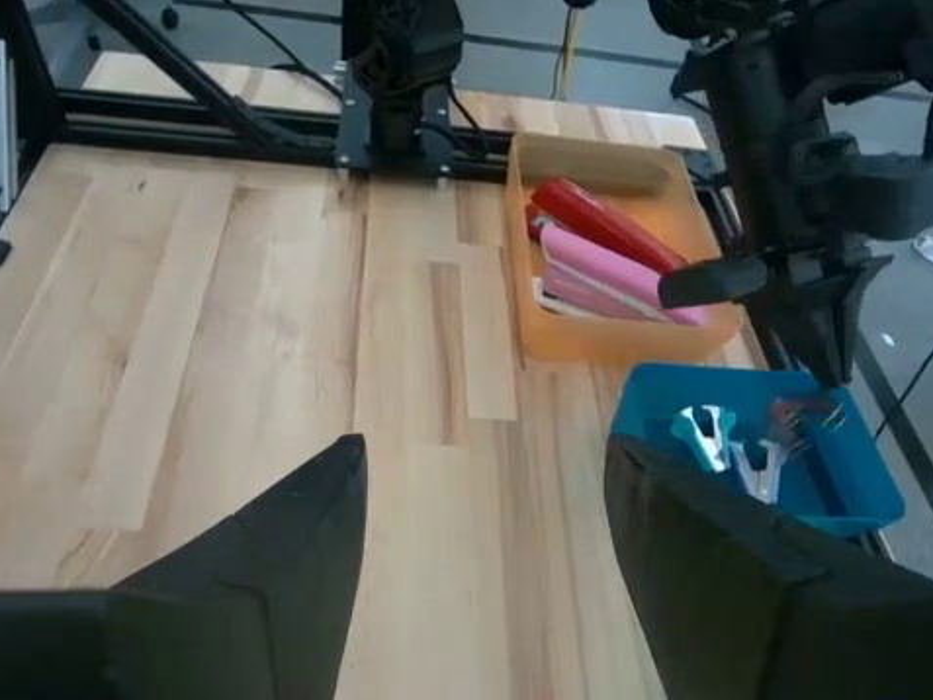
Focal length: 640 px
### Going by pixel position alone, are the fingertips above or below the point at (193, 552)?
Above.

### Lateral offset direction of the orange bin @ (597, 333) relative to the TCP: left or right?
Right.

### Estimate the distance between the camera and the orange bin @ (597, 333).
About 535 mm.

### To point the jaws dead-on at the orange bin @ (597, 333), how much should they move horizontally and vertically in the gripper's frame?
Right: 127 mm and down: 117 mm.

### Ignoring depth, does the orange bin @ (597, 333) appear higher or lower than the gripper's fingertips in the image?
Higher.

